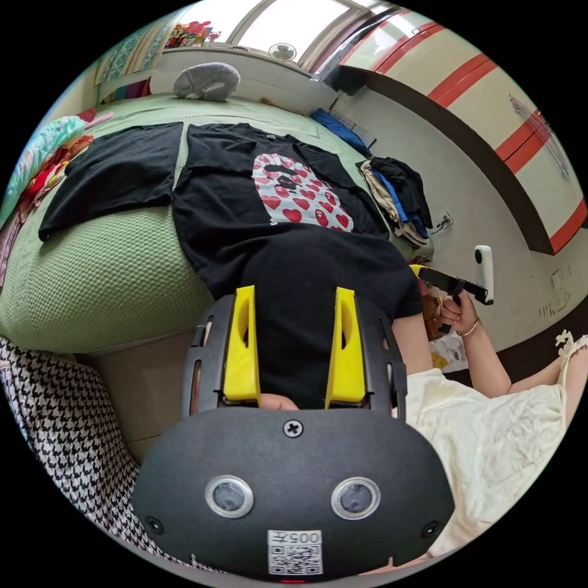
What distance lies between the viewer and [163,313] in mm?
230

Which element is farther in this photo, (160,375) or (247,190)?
(160,375)

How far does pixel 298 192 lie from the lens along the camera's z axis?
15.09 inches

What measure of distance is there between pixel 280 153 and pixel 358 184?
1.133 feet

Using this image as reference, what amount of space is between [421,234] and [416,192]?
187 mm

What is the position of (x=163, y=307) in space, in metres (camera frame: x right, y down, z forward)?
(-0.214, 0.016, 0.223)

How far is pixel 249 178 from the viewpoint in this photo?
0.332m

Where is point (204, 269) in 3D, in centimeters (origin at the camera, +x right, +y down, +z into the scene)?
(-13.5, -4.0, 22.7)

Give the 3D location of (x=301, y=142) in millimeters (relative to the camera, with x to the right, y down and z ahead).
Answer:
(12, -665, 559)

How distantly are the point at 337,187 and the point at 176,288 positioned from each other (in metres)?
0.547

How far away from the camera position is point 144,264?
193mm

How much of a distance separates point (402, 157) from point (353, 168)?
0.933 m

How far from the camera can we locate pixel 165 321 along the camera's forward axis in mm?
242

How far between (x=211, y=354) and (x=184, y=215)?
0.908 feet

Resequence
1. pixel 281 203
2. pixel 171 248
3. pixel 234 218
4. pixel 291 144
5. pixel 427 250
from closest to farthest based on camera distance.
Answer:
pixel 171 248, pixel 234 218, pixel 281 203, pixel 291 144, pixel 427 250

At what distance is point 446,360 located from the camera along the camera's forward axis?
1.062 meters

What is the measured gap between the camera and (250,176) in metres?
0.339

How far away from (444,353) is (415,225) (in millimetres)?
1193

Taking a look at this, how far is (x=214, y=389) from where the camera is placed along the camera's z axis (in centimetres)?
6.0

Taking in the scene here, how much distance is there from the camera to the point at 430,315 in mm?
1163

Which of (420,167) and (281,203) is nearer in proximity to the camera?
(281,203)

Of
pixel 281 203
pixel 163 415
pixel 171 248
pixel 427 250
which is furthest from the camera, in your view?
pixel 427 250

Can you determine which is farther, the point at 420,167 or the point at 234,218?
the point at 420,167
